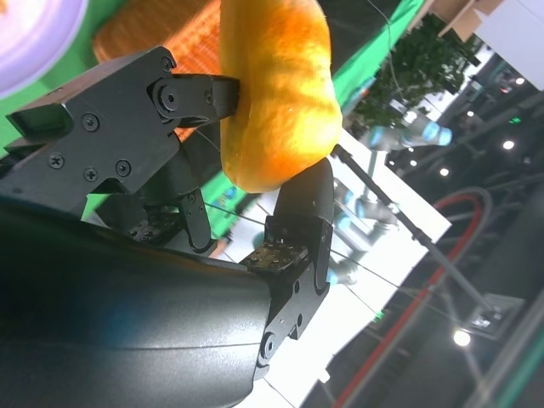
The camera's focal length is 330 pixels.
Is the point at (181, 23) at a shallower depth than the point at (207, 138)? True or false? True.
Do you think the point at (271, 382) or the point at (377, 332) is closer to the camera? The point at (271, 382).
Camera-to-point at (405, 318) range? 3.97 m.
Please tell me the depth of the point at (435, 223) as seen from the camera. 2.06 m.
Looking at this photo, what's the depth of the point at (344, 357)? 4.19 m.
